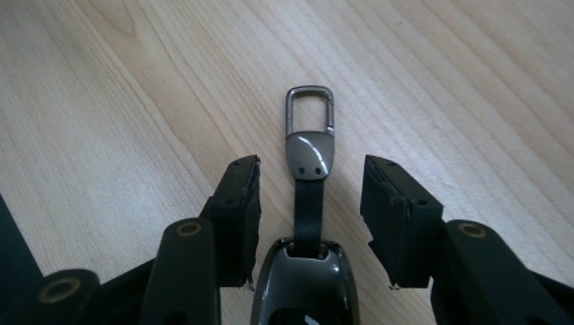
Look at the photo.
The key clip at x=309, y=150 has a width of 2 centimetres.
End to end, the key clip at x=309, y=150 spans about 4 centimetres.
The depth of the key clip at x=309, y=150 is 12 centimetres.
